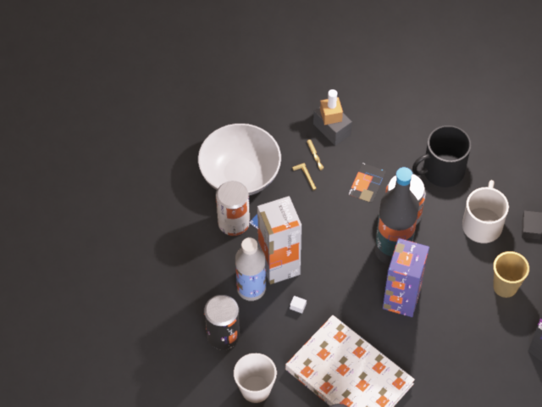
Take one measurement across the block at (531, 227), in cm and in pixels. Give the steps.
Physical size ≈ 5.8 cm
Endpoints: (531, 211), (531, 238)
Apparent size = 238 - 211 = 27 px
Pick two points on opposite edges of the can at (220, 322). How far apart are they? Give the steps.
Physical size ≈ 6.2 cm
Endpoints: (206, 323), (238, 321)
Apparent size = √((238 - 206)² + (323 - 321)²) = 32 px
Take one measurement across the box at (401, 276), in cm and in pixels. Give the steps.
Physical size ≈ 6.8 cm
Endpoints: (387, 272), (422, 282)
Apparent size = √((422 - 387)² + (282 - 272)²) = 36 px
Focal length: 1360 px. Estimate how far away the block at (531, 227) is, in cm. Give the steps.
Distance = focal length × physical size / apparent size = 1360 × 5.8 / 27 = 292.1 cm
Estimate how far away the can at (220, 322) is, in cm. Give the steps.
Distance = focal length × physical size / apparent size = 1360 × 6.2 / 32 = 263.5 cm
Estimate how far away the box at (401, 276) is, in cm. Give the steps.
Distance = focal length × physical size / apparent size = 1360 × 6.8 / 36 = 256.9 cm
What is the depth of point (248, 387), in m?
2.686
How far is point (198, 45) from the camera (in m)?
3.112
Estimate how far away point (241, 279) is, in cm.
271.6
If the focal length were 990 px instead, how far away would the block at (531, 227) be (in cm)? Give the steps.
Distance = focal length × physical size / apparent size = 990 × 5.8 / 27 = 212.7 cm
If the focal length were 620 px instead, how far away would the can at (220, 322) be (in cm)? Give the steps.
Distance = focal length × physical size / apparent size = 620 × 6.2 / 32 = 120.1 cm
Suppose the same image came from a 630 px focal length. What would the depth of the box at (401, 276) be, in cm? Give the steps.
Distance = focal length × physical size / apparent size = 630 × 6.8 / 36 = 119.0 cm
